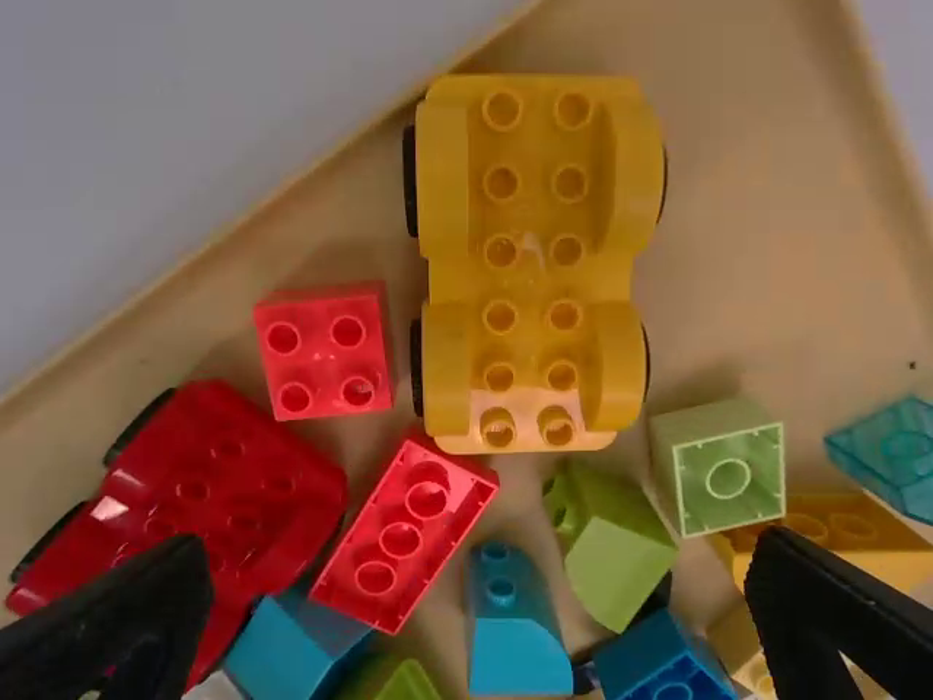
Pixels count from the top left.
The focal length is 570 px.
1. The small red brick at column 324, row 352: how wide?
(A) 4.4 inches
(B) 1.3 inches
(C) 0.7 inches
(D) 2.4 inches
B
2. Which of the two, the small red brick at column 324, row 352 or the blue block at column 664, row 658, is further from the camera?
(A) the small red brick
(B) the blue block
B
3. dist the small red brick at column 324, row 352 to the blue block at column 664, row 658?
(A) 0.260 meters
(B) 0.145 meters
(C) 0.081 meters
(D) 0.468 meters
B
